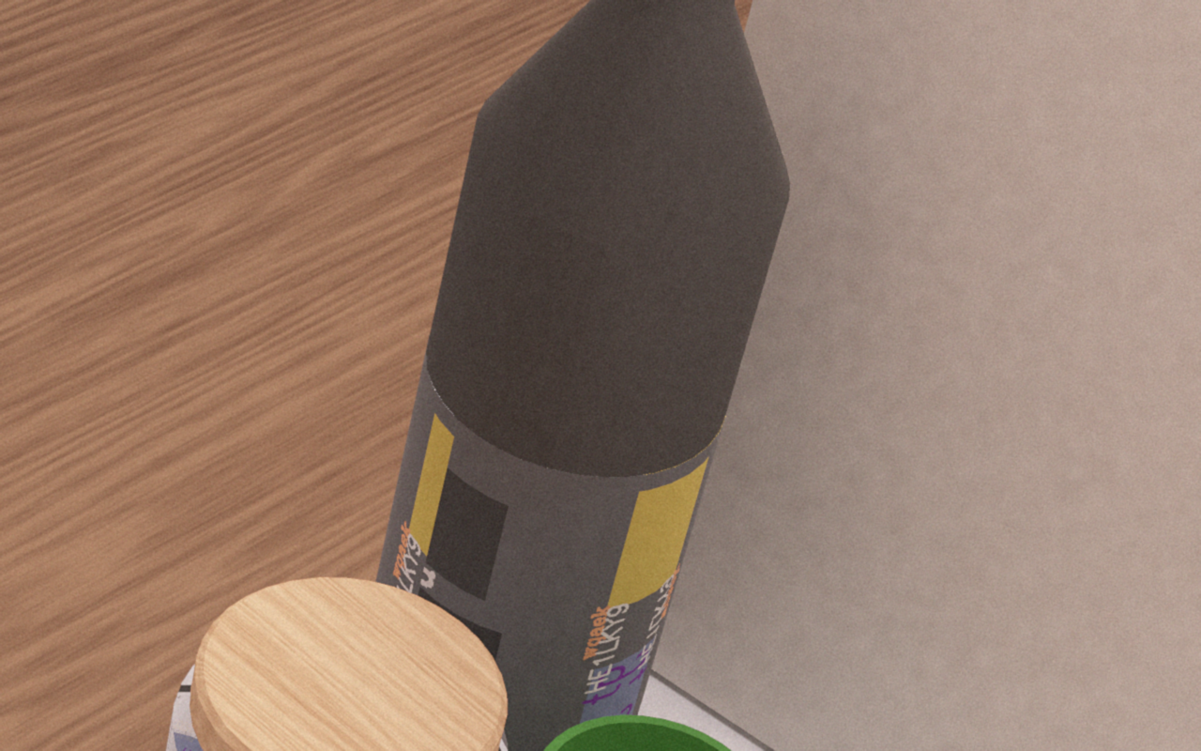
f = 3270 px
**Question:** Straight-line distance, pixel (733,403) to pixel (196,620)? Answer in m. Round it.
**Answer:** 1.2

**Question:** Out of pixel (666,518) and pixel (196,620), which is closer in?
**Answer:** pixel (666,518)

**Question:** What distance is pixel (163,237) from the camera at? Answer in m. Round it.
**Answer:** 2.5

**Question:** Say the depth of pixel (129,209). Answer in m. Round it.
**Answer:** 2.5

